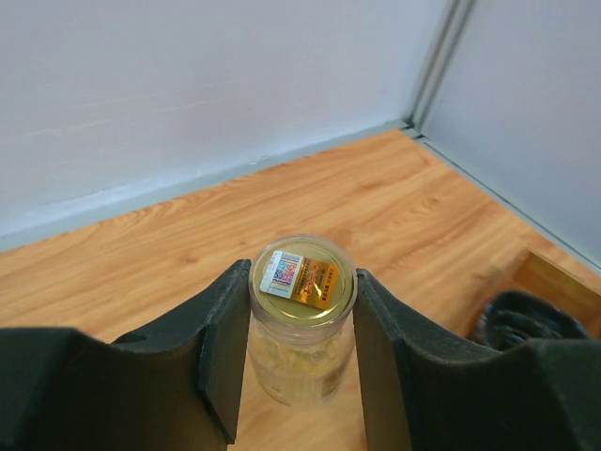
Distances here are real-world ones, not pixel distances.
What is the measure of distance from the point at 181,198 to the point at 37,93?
0.161 metres

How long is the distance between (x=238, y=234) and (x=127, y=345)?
32.7 cm

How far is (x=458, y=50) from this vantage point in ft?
1.859

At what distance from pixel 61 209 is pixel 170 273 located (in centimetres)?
14.5

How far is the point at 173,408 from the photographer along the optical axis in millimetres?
62

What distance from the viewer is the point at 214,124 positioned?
1.403ft

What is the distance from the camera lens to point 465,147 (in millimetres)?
616

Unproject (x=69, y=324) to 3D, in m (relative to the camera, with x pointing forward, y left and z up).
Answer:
(0.294, 0.193, -0.078)

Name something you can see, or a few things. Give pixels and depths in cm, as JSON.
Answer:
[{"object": "capped bottle", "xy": [300, 366], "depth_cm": 15.2}]

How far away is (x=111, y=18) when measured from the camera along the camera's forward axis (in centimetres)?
30.0

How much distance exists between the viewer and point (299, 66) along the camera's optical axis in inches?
17.62

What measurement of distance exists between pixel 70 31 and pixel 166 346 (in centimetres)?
32.8

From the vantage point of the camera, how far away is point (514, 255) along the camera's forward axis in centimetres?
43.3

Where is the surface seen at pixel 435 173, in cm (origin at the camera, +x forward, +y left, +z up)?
(52.8, -18.6, 8.0)

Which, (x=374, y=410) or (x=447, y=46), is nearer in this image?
(x=374, y=410)

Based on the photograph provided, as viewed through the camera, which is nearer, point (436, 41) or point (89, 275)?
point (89, 275)

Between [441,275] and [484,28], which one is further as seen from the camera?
[484,28]

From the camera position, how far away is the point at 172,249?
363 millimetres
